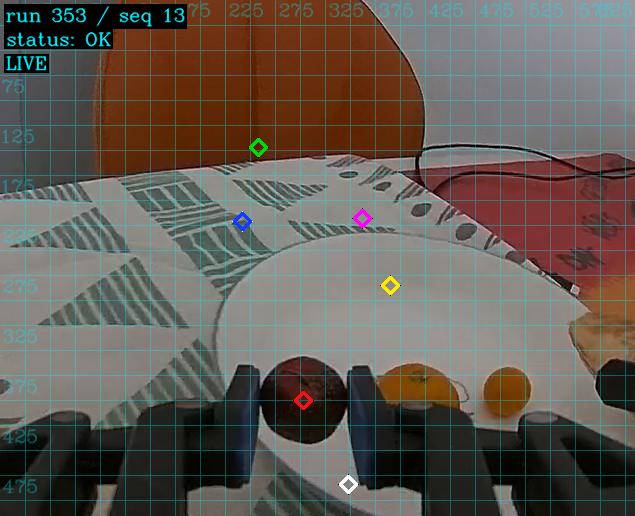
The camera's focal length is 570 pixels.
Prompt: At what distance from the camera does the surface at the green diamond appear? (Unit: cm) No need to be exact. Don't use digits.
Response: Seventy-seven centimetres

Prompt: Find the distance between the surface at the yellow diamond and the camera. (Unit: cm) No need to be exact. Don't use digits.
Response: Thirty-two centimetres

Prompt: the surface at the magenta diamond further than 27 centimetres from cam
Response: Yes

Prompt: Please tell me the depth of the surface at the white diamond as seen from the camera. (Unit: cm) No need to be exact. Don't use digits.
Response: Twenty centimetres

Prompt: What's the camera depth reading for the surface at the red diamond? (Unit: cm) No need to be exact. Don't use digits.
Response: Thirteen centimetres

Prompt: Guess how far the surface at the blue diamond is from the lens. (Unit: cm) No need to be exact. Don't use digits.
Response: Forty centimetres

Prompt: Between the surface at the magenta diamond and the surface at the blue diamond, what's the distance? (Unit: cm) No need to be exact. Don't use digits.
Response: Nine centimetres

